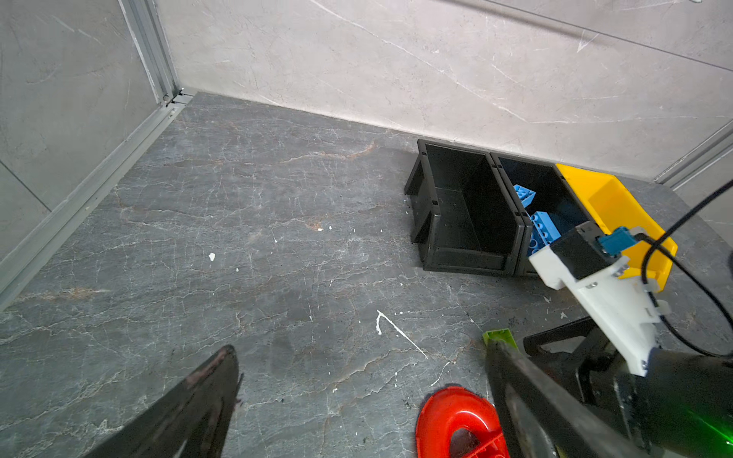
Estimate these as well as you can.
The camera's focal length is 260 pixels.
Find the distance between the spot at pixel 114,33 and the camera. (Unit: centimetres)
39.7 centimetres.

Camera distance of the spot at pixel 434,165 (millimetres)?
414 millimetres.

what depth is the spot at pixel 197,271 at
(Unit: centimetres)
28.6 centimetres.

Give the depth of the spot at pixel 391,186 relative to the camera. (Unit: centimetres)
43.4 centimetres.

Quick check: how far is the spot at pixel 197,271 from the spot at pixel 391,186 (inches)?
11.6 inches.

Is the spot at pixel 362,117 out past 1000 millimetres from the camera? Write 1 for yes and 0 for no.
0

